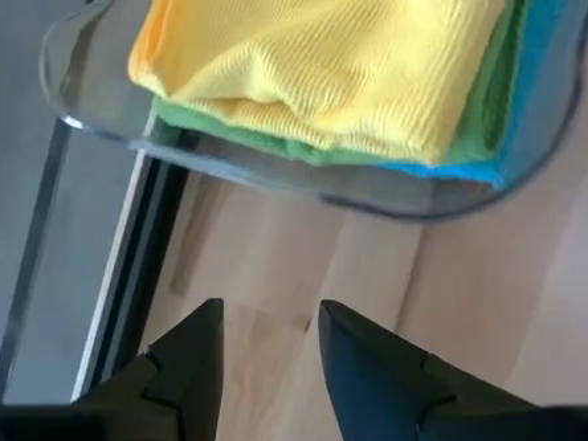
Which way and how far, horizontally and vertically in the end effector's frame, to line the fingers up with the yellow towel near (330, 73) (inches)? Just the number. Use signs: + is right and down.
(0.8, -2.3)
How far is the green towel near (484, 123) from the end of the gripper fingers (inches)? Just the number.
3.3
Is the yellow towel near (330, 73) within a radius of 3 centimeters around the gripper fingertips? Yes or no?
no
